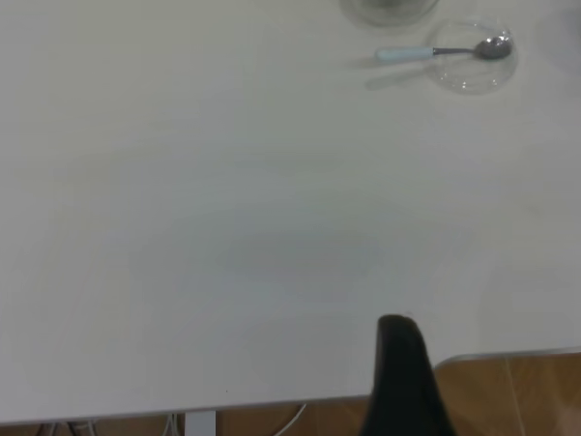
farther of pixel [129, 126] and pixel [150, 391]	pixel [129, 126]
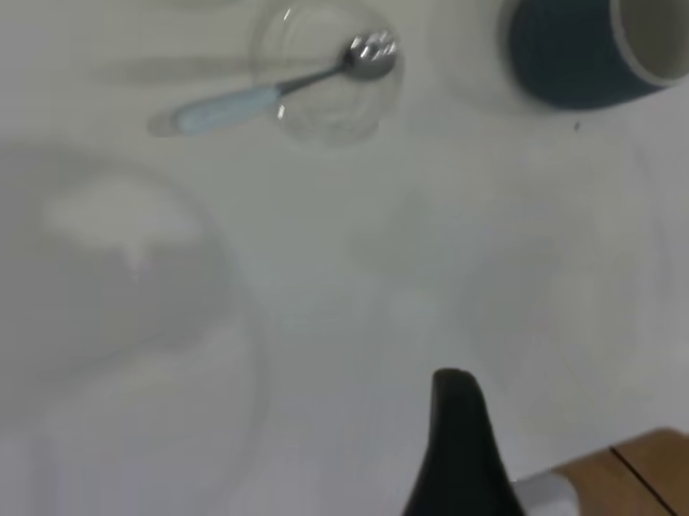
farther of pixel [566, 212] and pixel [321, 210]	pixel [566, 212]
